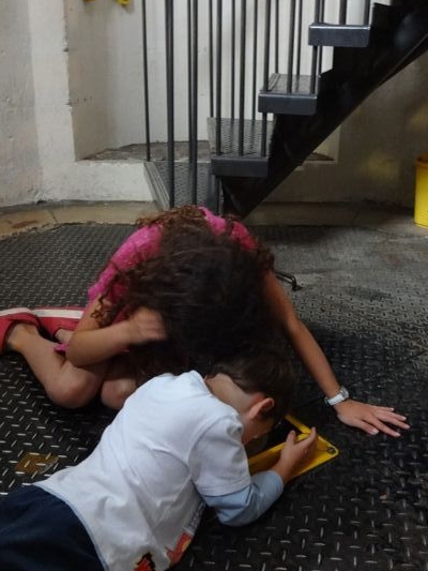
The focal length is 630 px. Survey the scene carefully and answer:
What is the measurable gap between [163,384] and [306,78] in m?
1.98

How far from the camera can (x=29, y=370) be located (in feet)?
6.30

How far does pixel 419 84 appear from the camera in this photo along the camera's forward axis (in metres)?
3.37

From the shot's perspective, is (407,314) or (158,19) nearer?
(407,314)

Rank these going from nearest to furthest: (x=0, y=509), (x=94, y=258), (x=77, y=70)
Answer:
(x=0, y=509), (x=94, y=258), (x=77, y=70)

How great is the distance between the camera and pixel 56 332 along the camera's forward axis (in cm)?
199

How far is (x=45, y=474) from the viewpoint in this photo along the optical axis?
1504 millimetres

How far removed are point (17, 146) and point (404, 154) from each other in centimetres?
219

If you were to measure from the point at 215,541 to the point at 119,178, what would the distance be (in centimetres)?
268

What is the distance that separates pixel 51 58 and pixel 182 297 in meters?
2.68

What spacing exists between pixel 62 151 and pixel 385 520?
2.87m

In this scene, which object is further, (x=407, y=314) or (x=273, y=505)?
(x=407, y=314)

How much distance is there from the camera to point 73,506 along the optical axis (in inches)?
43.8

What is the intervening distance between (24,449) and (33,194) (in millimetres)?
2341

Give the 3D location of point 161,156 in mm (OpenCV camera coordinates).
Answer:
(-317, -772, 3753)

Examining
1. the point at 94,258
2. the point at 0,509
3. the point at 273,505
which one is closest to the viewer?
the point at 0,509

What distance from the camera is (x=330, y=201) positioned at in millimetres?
3736

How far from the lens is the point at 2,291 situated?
2.44 m

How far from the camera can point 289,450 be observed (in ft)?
4.76

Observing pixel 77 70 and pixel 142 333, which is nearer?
pixel 142 333

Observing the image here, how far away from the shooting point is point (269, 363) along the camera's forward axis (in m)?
1.27

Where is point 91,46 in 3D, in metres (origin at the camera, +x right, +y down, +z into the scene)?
(-0.73, -1.43, 3.74)

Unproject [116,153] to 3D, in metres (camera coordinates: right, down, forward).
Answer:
(-0.61, -0.83, 3.94)
